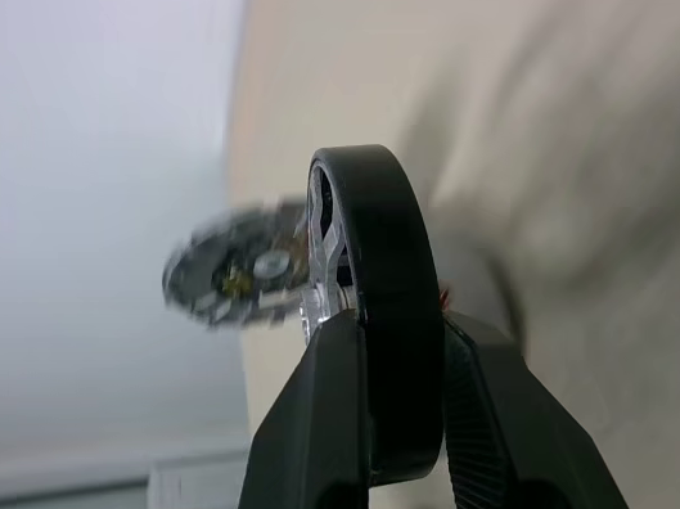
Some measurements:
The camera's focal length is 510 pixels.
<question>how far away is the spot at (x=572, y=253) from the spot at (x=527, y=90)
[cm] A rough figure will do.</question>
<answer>6</answer>
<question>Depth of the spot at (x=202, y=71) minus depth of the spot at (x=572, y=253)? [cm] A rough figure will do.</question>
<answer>62</answer>
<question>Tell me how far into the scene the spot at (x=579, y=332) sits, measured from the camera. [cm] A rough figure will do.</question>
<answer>15</answer>
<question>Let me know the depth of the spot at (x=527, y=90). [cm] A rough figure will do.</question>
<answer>18</answer>
